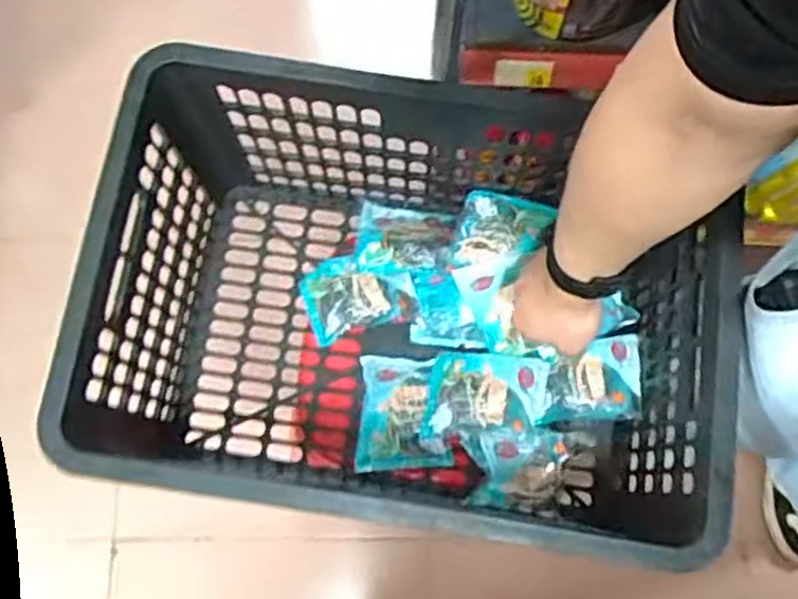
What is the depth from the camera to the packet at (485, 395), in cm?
73.0
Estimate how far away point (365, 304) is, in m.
0.77
